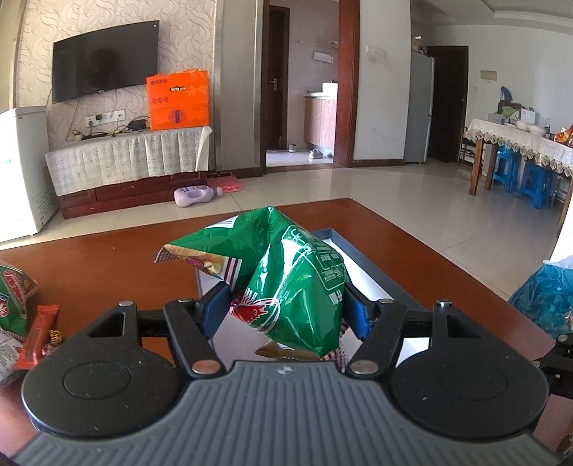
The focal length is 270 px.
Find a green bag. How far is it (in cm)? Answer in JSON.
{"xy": [285, 277], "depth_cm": 11.1}
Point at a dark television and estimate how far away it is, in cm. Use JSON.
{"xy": [116, 57], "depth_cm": 144.4}
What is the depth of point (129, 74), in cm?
156.0
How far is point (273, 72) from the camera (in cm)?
323.9
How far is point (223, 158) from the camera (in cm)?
219.4
